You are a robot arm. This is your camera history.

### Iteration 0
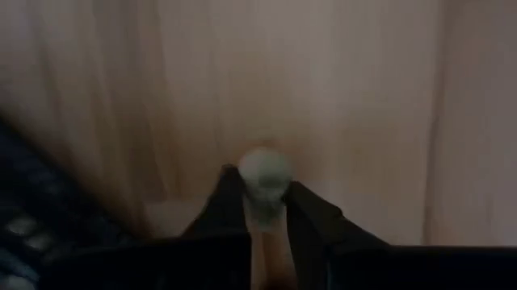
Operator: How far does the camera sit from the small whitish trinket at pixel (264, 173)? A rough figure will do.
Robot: 105 millimetres

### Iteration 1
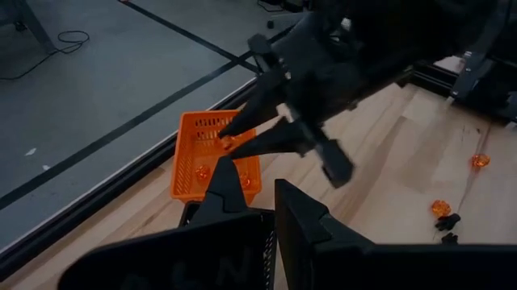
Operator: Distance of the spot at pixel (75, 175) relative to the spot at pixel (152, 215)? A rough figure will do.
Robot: 1349 millimetres

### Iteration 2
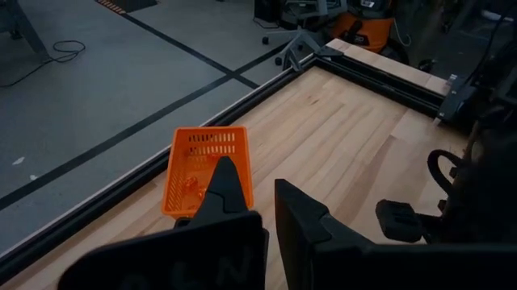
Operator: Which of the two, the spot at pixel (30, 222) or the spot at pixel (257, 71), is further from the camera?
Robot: The spot at pixel (257, 71)
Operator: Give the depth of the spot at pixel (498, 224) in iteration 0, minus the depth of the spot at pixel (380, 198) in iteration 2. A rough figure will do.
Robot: -289 millimetres

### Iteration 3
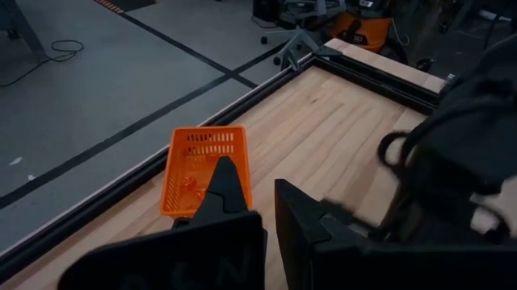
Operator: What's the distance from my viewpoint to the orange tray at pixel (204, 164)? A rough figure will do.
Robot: 440 millimetres
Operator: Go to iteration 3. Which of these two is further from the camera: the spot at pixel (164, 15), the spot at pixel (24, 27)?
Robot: The spot at pixel (164, 15)

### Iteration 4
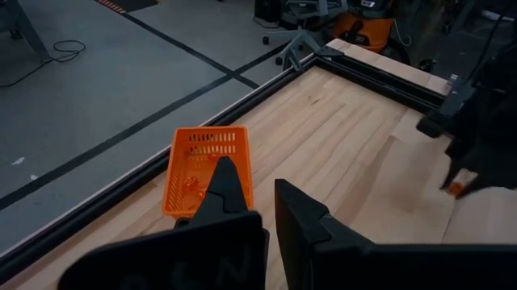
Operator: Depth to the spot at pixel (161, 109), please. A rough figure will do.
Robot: 1851 millimetres
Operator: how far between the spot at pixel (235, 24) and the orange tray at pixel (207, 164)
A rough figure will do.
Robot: 2877 millimetres
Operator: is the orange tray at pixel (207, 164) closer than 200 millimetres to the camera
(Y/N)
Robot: N

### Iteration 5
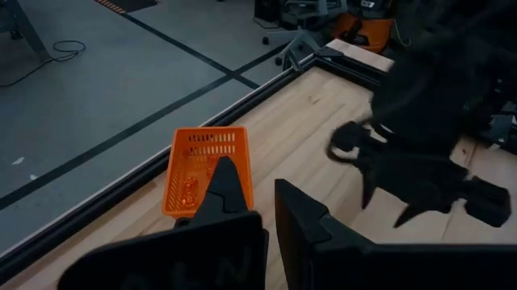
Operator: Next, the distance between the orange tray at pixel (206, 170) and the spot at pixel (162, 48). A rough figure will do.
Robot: 2400 millimetres
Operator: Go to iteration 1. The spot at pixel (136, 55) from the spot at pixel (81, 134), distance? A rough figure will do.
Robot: 921 millimetres
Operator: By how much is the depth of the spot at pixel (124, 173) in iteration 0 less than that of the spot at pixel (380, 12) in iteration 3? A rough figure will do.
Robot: 2109 millimetres
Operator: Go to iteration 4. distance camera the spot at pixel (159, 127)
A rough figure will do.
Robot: 1730 millimetres
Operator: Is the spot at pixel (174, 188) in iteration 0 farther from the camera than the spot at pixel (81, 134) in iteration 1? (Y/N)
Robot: N
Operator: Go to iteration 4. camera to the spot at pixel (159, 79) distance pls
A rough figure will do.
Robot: 2112 millimetres
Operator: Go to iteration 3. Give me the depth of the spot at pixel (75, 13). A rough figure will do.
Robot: 2843 millimetres
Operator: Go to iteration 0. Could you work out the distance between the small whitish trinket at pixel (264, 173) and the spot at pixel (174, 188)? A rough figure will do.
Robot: 47 millimetres
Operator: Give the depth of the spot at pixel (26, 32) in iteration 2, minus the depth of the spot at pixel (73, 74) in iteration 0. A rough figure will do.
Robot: 1958 millimetres
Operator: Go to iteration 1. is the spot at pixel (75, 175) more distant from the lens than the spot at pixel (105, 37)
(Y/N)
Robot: N
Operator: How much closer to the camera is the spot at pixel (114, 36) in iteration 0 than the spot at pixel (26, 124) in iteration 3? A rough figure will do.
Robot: 1558 millimetres
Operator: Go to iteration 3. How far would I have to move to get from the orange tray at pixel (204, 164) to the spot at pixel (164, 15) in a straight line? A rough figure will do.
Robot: 3132 millimetres
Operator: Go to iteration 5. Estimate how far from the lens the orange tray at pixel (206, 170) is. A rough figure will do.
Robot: 434 millimetres
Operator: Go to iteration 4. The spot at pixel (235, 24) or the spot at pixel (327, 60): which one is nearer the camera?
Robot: The spot at pixel (327, 60)
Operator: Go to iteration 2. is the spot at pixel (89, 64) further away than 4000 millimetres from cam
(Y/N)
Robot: N
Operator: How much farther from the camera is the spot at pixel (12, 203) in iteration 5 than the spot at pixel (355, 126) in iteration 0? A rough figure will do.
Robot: 1174 millimetres
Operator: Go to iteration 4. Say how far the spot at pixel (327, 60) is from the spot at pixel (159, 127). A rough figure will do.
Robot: 1350 millimetres
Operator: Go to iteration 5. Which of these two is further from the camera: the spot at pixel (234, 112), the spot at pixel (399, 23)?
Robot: The spot at pixel (399, 23)
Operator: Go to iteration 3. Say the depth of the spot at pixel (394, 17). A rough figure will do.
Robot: 2616 millimetres
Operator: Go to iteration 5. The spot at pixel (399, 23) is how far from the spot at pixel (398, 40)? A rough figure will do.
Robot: 202 millimetres
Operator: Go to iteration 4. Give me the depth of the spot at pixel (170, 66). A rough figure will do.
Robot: 2237 millimetres
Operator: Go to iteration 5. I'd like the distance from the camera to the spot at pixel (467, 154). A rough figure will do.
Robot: 495 millimetres
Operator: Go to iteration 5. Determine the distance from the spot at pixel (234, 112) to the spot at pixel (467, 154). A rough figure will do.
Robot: 455 millimetres
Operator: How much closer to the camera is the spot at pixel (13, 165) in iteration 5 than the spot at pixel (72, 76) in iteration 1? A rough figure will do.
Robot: 537 millimetres
